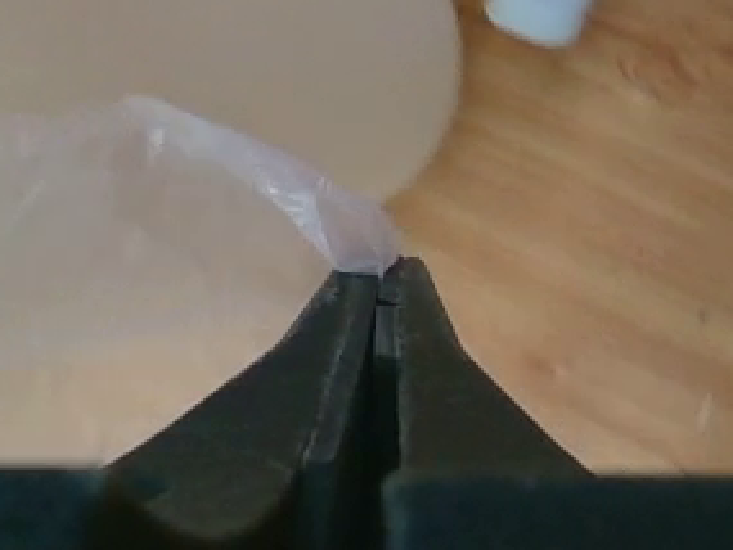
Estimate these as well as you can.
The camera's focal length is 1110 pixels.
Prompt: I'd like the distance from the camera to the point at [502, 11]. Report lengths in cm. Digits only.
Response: 31.2

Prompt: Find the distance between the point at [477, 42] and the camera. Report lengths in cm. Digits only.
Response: 34.3

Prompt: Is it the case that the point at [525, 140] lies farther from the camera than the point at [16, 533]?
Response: Yes

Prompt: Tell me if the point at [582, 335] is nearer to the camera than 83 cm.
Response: Yes

